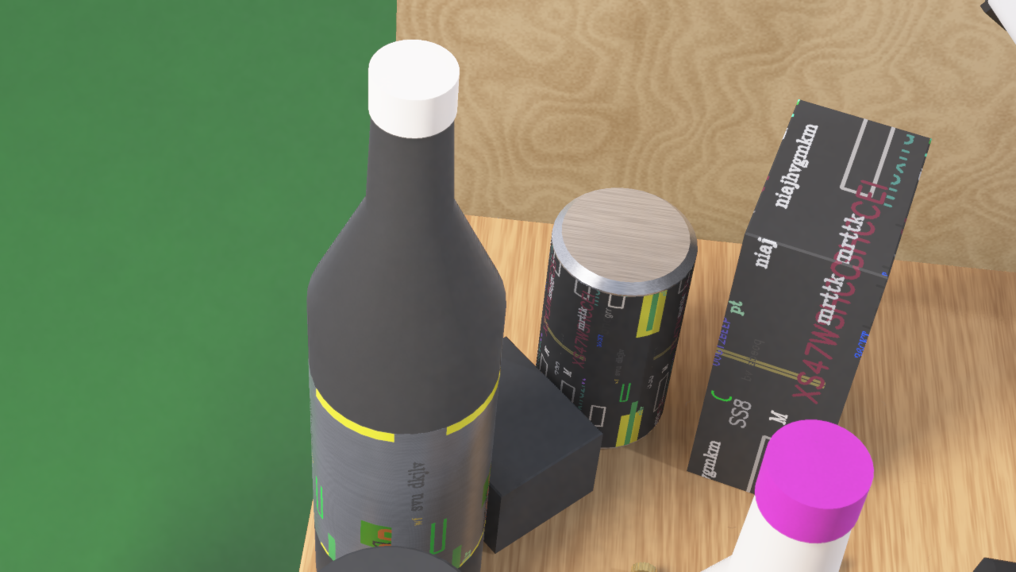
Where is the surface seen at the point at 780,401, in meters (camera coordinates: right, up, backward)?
(0.123, -0.052, -0.779)

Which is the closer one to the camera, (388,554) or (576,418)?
(388,554)

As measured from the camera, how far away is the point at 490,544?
0.802 meters

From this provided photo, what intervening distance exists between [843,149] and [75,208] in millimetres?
1282

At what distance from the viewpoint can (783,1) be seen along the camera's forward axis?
1078 mm

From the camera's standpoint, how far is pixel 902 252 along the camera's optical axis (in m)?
1.236

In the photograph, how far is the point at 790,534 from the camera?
0.477 meters

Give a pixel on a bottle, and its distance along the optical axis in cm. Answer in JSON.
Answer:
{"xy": [406, 336], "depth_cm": 62.6}

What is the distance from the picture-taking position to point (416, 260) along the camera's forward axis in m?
0.613

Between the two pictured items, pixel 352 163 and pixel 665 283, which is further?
pixel 352 163

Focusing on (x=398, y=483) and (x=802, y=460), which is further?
(x=398, y=483)

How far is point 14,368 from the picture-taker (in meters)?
1.726

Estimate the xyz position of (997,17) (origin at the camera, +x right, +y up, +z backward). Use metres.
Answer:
(0.249, 0.136, -0.879)

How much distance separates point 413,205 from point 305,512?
3.532 ft

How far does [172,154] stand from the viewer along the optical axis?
193.8 cm

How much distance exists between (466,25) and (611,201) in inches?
14.09

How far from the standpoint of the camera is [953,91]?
1121mm

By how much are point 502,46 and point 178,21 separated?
105.4 cm
